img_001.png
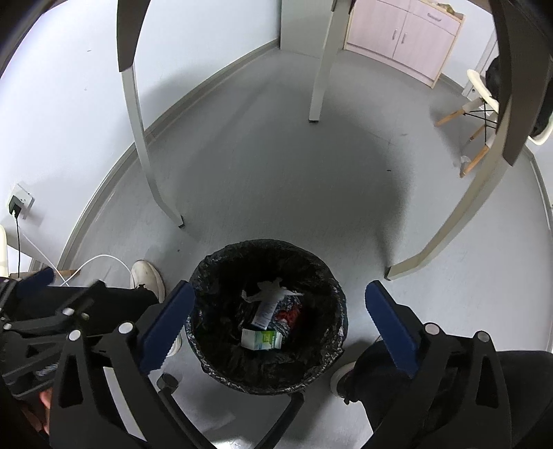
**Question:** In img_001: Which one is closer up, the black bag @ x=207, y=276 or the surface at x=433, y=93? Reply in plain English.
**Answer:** Going with the black bag @ x=207, y=276.

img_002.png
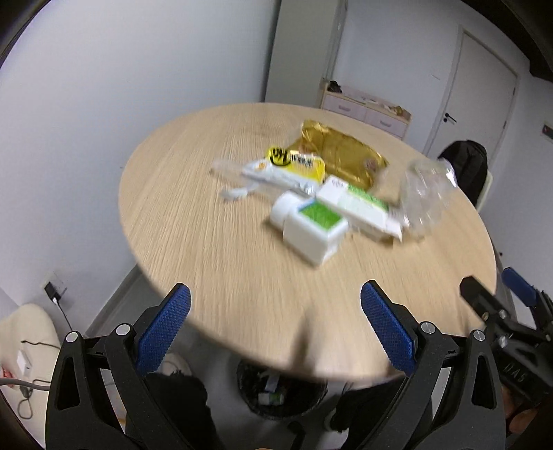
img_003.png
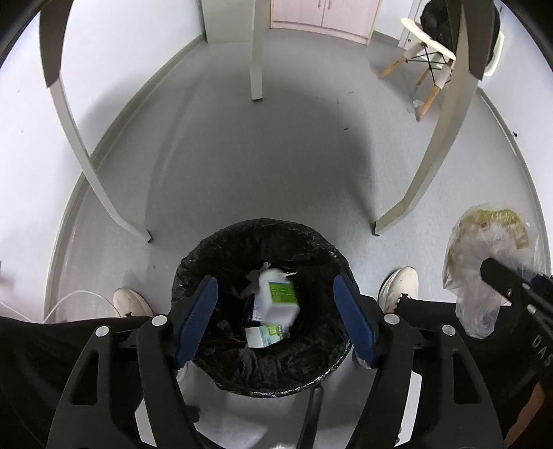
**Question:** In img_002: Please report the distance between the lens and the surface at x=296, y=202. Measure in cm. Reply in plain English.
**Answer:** The surface at x=296, y=202 sits about 19.4 cm away.

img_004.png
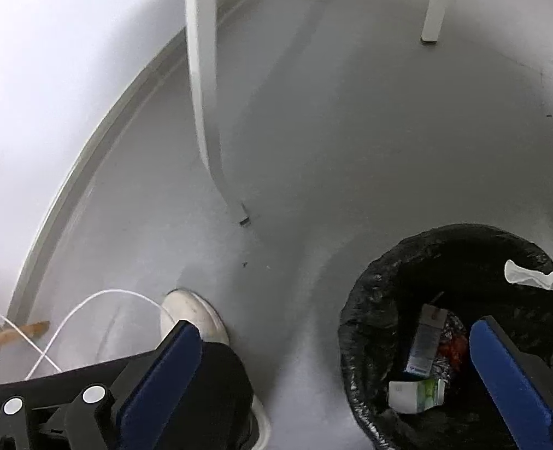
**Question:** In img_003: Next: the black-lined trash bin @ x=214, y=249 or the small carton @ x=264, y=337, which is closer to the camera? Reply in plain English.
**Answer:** The black-lined trash bin is closer to the camera.

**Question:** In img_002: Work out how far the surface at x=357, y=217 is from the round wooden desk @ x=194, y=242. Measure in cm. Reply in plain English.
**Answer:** That's roughly 17.4 cm.

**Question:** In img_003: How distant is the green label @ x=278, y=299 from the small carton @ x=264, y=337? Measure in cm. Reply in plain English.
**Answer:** About 9.4 cm.

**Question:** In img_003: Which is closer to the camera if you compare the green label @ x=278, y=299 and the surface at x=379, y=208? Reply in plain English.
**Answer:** The green label @ x=278, y=299.

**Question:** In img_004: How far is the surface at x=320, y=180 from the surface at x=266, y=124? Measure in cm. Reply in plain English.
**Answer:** I get 17.4 cm.

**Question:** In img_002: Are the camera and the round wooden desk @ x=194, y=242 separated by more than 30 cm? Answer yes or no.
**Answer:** No

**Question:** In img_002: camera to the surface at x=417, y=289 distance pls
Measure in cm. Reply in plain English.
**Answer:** Estimated at 18.3 cm.

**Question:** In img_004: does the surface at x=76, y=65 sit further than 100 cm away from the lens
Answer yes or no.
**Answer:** No

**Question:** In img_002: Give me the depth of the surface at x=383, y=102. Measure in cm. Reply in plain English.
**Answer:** Looks like 157.8 cm.

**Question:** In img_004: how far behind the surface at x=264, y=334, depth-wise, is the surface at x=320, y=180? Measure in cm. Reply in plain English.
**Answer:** Roughly 8.3 cm farther from the camera.

